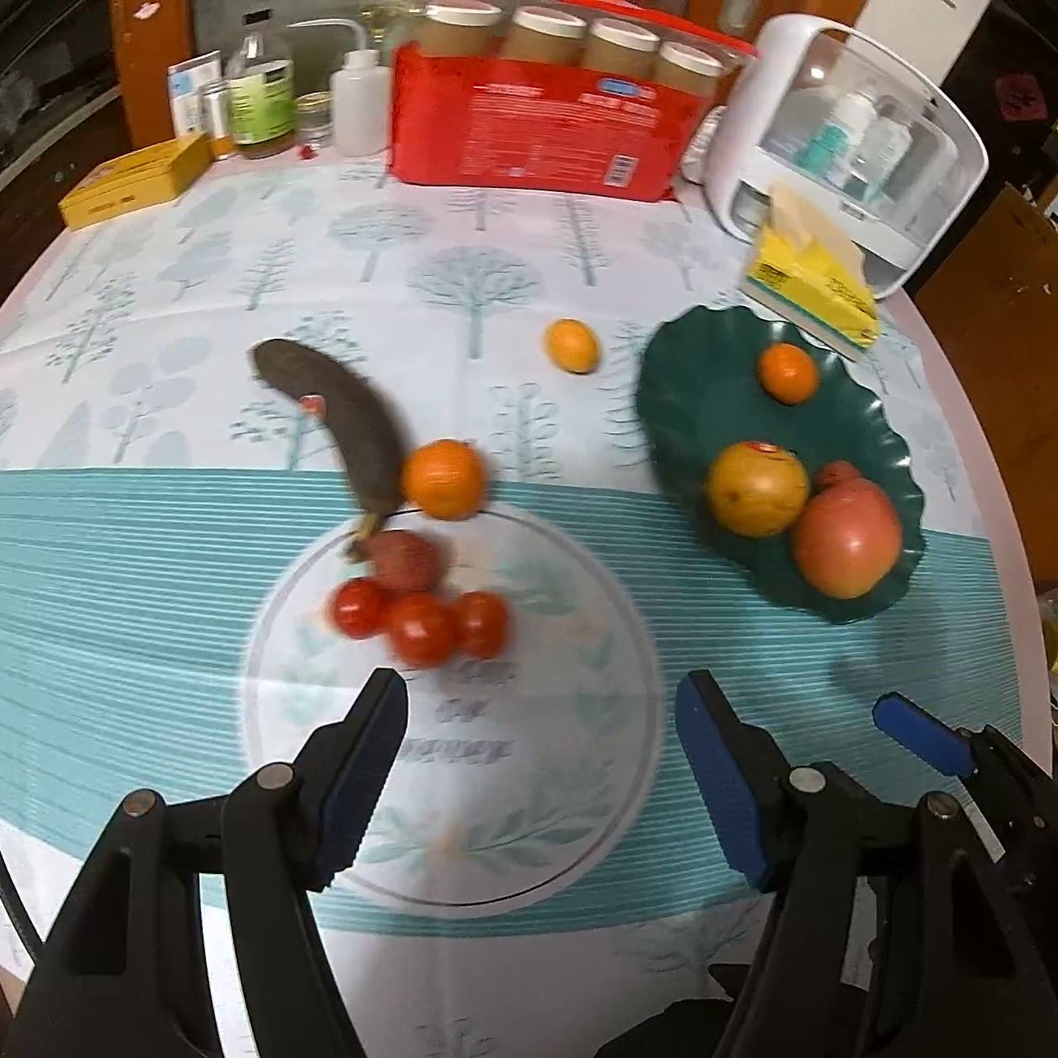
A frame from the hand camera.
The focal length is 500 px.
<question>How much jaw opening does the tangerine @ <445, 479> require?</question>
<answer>about 1.5 inches</answer>
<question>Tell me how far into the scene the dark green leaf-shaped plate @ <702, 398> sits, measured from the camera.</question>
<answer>about 12.2 inches</answer>
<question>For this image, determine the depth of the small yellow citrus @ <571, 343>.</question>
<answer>about 11.1 inches</answer>
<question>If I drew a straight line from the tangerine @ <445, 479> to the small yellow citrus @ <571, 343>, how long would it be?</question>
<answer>about 5.0 inches</answer>
